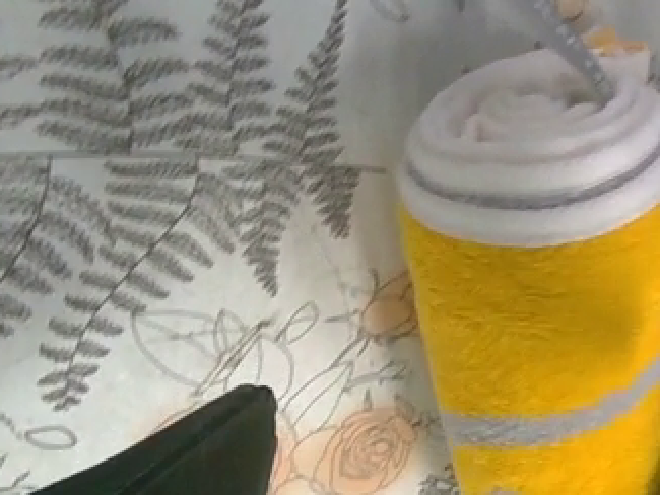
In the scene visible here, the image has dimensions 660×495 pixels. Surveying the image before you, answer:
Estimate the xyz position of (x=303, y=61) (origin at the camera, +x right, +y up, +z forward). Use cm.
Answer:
(-0.4, 3.5, 17.3)

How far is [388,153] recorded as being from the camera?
188 millimetres

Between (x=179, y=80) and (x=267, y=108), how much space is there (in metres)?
0.017

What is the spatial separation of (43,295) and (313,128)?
58 mm

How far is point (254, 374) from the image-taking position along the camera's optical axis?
0.193 metres

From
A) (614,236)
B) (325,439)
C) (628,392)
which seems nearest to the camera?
(614,236)

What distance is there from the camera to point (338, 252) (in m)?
0.192

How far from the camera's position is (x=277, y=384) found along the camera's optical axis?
0.645 ft

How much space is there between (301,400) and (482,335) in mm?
53

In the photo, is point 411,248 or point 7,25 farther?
point 411,248

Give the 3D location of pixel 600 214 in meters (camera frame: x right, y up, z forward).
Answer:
(0.047, 0.006, 0.146)

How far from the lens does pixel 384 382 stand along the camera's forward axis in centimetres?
21.2

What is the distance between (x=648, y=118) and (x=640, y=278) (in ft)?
0.097

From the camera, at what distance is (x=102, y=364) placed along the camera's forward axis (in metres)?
0.176

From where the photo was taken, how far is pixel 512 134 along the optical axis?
0.500 ft

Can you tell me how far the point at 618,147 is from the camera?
146mm

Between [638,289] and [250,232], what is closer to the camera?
[638,289]

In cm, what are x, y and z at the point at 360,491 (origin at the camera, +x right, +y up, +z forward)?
(0.8, -6.2, 22.1)

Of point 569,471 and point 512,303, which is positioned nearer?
point 512,303

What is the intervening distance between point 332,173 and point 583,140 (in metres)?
0.057

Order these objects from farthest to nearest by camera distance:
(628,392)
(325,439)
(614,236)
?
(325,439), (628,392), (614,236)

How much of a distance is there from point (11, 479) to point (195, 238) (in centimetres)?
5.7

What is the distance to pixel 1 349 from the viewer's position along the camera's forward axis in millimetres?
166
